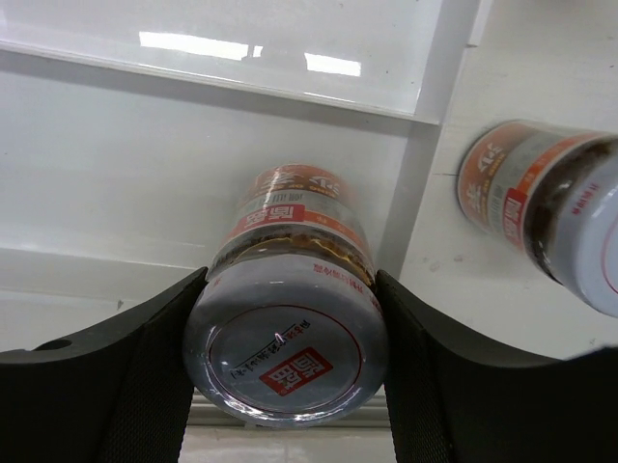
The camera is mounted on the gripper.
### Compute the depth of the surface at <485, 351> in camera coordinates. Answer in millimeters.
Estimated at 72 mm.

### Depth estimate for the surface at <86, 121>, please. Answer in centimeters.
I'd say 18.0 cm.

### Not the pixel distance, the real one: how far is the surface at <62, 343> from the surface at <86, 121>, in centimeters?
Roughly 14.1 cm in a straight line.

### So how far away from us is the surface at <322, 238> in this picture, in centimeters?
Looks like 11.6 cm.

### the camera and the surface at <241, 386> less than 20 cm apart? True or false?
True.

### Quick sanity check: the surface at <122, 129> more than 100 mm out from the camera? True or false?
True.

